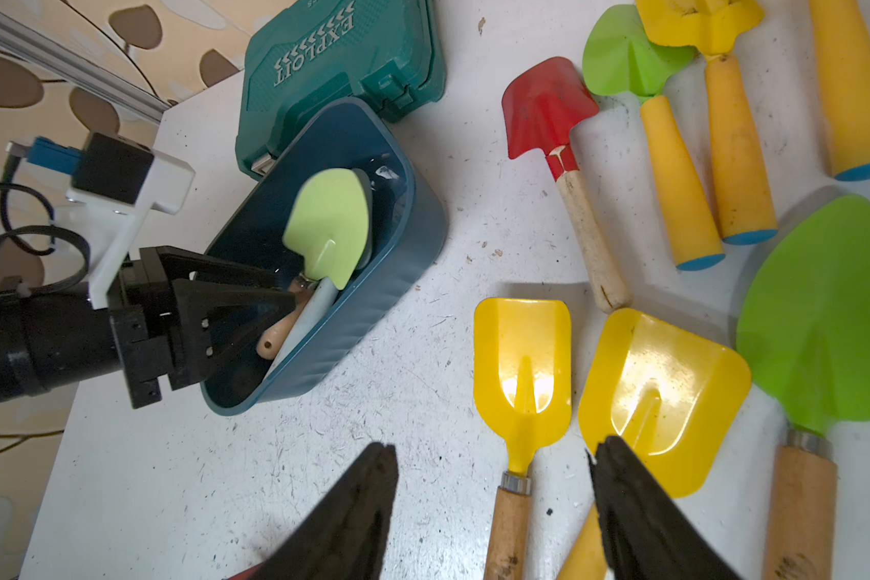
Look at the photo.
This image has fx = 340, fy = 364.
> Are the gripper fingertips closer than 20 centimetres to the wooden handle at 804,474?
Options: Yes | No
Yes
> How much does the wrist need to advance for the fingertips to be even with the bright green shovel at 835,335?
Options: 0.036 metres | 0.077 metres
0.077 metres
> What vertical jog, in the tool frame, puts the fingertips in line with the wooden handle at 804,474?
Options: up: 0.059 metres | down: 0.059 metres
down: 0.059 metres
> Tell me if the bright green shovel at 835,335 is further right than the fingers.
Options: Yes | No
Yes
